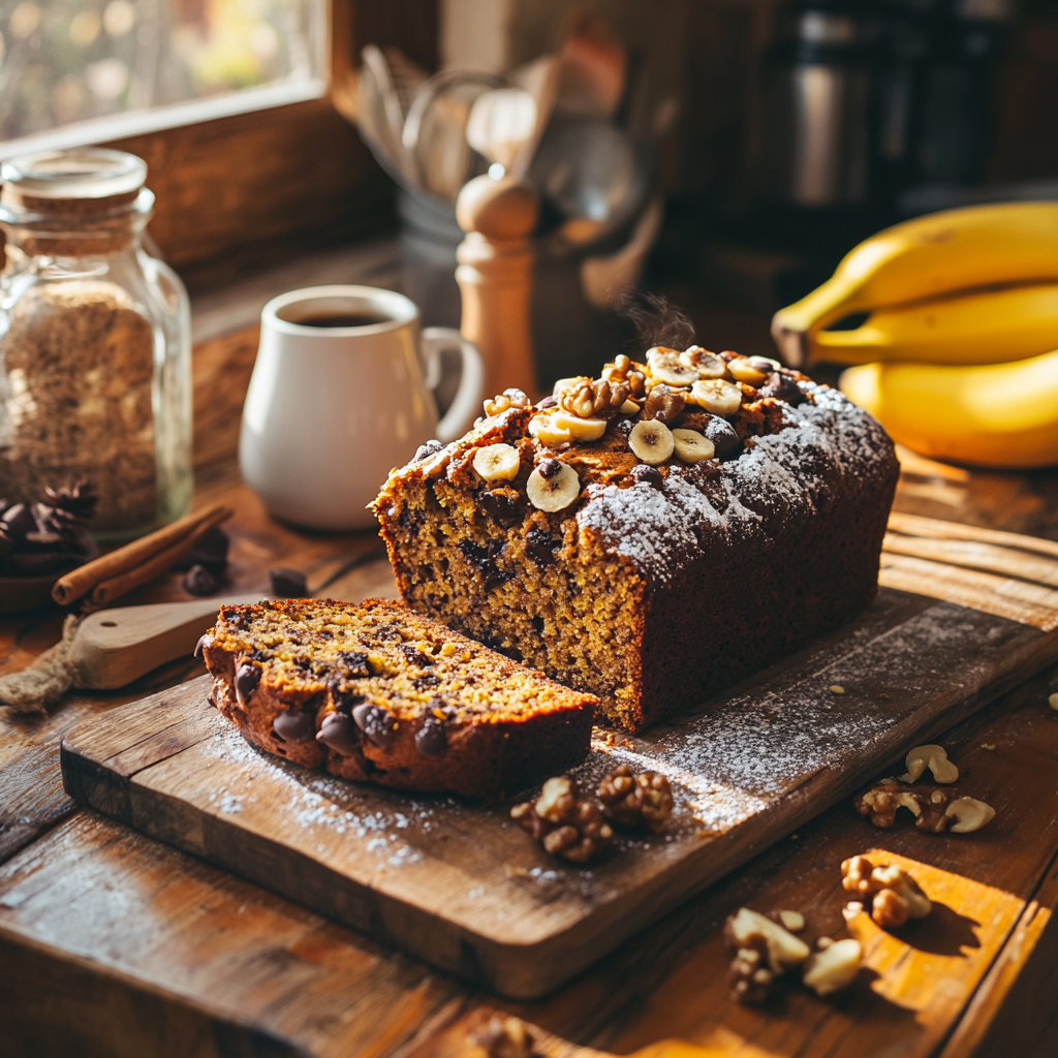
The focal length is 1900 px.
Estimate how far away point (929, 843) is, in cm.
70.1
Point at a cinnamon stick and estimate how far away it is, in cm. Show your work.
Position in the image: (128, 557)
Edges: (52, 597), (225, 508)
Apparent size = √((225 − 52)² + (597 − 508)²) = 195 px
Physical size ≈ 8.6 cm
Distance = focal length × physical size / apparent size = 1900 × 8.6 / 195 = 83.8 cm
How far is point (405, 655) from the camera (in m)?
0.74
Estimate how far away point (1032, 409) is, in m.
0.97
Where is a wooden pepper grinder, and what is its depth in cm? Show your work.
Position in the image: (498, 277)
Edges: (490, 178), (504, 387)
Apparent size = √((504 − 490)² + (387 − 178)²) = 209 px
Physical size ≈ 10.8 cm
Distance = focal length × physical size / apparent size = 1900 × 10.8 / 209 = 98.2 cm
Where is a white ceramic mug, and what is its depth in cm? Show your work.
Position in the image: (345, 400)
Edges: (267, 505), (414, 305)
Apparent size = √((414 − 267)² + (505 − 305)²) = 248 px
Physical size ≈ 11.7 cm
Distance = focal length × physical size / apparent size = 1900 × 11.7 / 248 = 89.6 cm
